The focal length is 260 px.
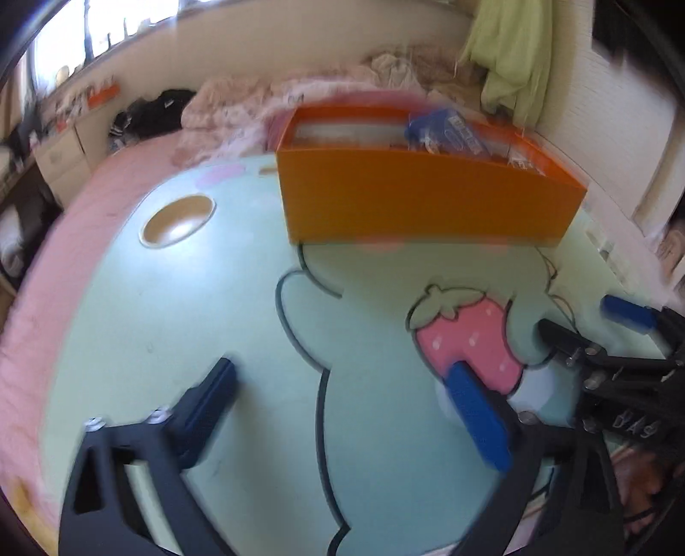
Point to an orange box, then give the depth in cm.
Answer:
(428,197), 14.0 cm

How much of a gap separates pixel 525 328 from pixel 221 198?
24.4 cm

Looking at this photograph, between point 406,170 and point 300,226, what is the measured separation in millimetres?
69

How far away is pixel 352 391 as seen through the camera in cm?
10.2

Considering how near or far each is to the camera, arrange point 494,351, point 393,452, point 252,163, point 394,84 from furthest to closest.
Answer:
point 394,84
point 252,163
point 494,351
point 393,452

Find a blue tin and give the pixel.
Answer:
(445, 133)

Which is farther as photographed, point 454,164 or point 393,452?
point 454,164

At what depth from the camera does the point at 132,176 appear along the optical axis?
58.8 centimetres

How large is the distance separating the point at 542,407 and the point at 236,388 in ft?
0.471

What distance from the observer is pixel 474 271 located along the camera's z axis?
0.482 feet

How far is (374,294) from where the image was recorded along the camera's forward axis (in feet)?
0.445

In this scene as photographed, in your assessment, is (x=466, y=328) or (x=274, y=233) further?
(x=274, y=233)

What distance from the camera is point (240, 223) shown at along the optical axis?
6.97 inches

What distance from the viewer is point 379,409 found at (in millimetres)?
97

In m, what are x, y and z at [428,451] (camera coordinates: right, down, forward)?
(0.034, 0.064, 0.084)

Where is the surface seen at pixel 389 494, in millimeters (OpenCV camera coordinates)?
(18, 76, 74)

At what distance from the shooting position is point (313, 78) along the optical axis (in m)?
0.856

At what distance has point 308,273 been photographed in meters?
0.144

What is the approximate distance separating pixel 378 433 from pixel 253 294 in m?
0.092

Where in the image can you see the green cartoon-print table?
(171, 321)
